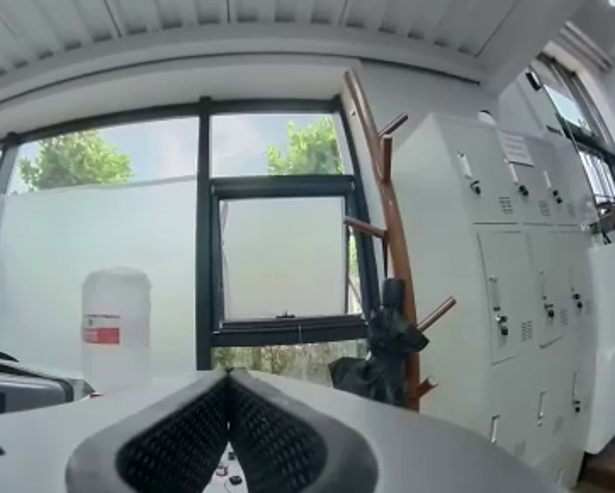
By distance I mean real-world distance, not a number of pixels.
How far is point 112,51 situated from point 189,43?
1.622 feet

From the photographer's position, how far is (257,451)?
0.082 meters

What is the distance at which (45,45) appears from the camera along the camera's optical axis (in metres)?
0.830

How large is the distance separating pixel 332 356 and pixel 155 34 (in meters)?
2.206

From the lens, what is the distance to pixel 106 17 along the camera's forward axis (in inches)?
35.55

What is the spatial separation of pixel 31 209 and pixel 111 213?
672mm

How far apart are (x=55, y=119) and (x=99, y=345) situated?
1766mm

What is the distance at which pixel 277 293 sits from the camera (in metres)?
1.495

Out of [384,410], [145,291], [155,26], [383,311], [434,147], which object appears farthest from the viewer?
[155,26]

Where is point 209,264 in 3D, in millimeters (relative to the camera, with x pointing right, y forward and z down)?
(-495, 1242, 95)

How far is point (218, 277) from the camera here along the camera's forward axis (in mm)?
1274

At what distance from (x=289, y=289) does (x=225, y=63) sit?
1.412 meters

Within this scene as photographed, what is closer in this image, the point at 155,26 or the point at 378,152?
the point at 378,152

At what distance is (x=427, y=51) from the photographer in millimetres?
1591

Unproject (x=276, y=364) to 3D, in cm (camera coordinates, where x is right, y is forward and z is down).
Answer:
(-14.9, 133.3, 64.5)

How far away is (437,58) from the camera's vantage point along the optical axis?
1603mm

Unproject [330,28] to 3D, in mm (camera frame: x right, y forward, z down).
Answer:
(231, 1405, -1401)

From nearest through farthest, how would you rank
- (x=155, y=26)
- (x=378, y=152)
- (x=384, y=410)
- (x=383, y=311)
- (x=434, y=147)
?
(x=384, y=410), (x=383, y=311), (x=378, y=152), (x=434, y=147), (x=155, y=26)

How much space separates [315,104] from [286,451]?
6.384ft

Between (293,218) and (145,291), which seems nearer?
(145,291)

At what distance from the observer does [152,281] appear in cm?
117.7

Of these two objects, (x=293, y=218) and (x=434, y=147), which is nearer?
(x=434, y=147)

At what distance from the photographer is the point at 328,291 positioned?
63.03 inches
